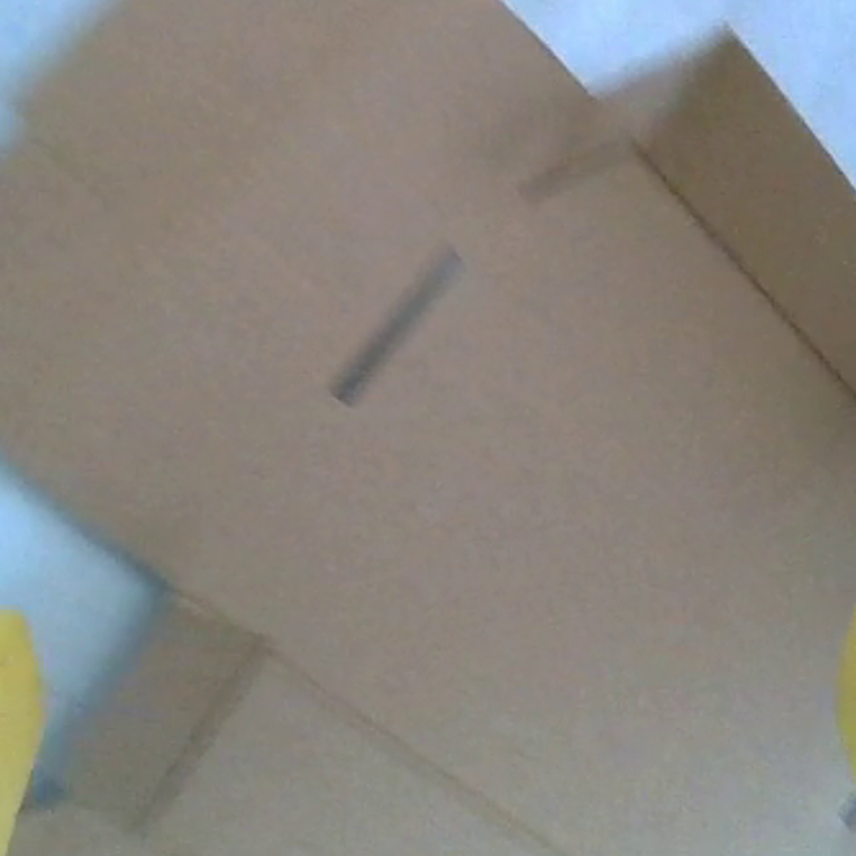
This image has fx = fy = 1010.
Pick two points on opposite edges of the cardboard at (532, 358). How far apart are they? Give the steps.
True span ≈ 15.5 cm
Edges: (302, 673), (749, 62)
Apparent span = sqrt((749 - 302)^2 + (673 - 62)^2) = 757 px
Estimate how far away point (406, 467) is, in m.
0.217
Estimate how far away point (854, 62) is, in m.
0.381
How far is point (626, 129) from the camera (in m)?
0.211
